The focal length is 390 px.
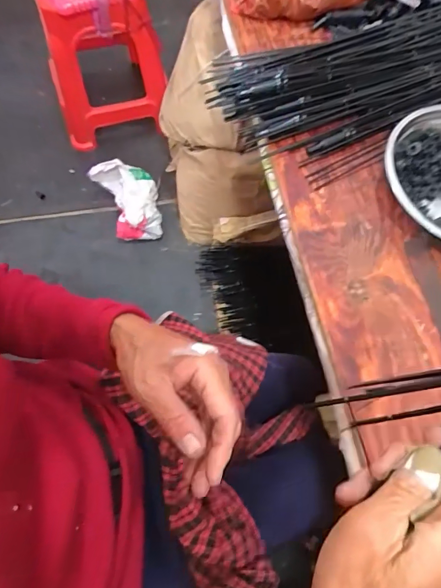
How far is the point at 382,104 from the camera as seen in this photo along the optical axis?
57.9 cm

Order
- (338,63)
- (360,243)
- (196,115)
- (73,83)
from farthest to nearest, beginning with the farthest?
(73,83) > (196,115) > (338,63) > (360,243)

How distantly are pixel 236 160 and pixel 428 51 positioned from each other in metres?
0.505

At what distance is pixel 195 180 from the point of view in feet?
3.800

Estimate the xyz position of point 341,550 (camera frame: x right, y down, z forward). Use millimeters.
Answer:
(64, 136, 211)

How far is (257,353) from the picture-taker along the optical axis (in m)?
0.689

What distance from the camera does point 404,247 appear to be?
1.718 feet

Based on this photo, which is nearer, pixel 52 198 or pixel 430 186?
pixel 430 186

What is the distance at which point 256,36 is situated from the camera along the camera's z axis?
2.168 feet

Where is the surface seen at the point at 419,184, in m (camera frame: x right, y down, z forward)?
(0.283, -0.156, 0.544)

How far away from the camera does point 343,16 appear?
0.661 meters

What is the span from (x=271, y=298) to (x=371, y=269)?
71.2 cm

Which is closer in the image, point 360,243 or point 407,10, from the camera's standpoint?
point 360,243

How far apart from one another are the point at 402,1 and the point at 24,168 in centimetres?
130.0

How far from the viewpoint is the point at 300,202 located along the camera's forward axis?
1.780 ft

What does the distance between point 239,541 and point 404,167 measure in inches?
21.42

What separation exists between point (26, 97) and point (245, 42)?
4.088 feet

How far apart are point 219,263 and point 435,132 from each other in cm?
81.0

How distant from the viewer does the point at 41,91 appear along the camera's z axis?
1542 millimetres

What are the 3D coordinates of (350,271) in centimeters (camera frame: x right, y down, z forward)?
(16.9, -3.0, 50.4)

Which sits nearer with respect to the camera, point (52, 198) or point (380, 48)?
point (380, 48)

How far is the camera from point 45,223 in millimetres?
1367

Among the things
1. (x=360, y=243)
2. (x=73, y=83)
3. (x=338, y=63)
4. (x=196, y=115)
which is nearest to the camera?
(x=360, y=243)
